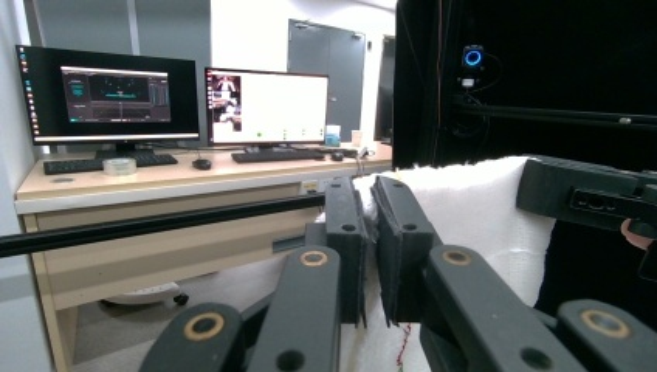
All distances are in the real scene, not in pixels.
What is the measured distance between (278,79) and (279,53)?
313.8 cm

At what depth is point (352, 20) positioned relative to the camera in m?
5.04

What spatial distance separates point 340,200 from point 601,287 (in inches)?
51.02

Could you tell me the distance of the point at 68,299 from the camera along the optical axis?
1.14 m

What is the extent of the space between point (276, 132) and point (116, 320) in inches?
45.88

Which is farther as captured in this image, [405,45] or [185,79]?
[185,79]

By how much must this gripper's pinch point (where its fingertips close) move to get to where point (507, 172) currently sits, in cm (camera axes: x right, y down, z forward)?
(7.5, -1.4, 4.5)

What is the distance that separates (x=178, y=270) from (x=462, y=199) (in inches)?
54.38

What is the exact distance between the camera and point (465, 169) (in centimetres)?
15.3

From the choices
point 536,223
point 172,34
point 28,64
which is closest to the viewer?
point 536,223

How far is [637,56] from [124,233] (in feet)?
4.85

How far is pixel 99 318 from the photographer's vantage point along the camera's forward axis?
155.9 cm

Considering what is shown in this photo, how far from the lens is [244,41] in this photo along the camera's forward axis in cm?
421.4

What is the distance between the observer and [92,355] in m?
1.35

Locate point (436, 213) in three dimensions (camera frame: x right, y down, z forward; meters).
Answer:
(0.045, 0.011, 0.140)

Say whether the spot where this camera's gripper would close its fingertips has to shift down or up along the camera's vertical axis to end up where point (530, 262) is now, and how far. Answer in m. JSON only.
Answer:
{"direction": "down", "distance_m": 0.031}

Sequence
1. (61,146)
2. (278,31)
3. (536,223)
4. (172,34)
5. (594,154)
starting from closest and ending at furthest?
(536,223), (594,154), (61,146), (172,34), (278,31)

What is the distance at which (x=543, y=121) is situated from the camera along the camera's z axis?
1172 mm

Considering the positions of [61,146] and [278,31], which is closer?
[61,146]

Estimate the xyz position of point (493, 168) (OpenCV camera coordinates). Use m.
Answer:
(0.077, -0.008, 0.157)

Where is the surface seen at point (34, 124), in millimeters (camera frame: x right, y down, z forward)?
(-1120, -234, 1269)

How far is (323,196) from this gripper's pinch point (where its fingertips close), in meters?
1.07

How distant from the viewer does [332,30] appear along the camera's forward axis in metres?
4.92

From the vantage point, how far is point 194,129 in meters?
1.58

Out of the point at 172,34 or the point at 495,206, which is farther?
the point at 172,34

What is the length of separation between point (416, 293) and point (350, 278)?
0.052 ft

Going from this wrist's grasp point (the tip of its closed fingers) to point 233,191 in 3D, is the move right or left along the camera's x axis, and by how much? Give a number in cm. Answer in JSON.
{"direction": "left", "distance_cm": 38.5}
